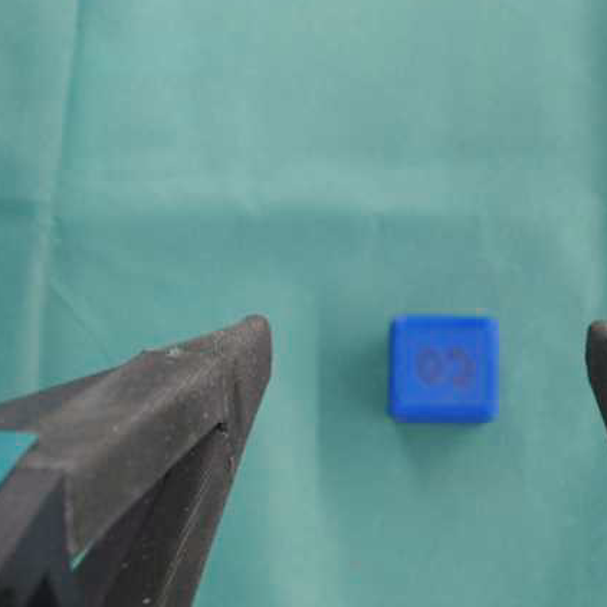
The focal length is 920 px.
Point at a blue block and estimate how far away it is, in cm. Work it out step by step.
Location: (443, 370)
Endpoints: (390, 369), (498, 369)
Span in the image = 498 - 390 = 108 px
Actual span ~ 3.8 cm
Depth = focal length * actual span / span in the image = 920 * 3.8 / 108 = 32.4 cm
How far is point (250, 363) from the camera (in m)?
0.153
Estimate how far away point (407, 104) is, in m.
0.388
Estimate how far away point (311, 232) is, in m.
0.379
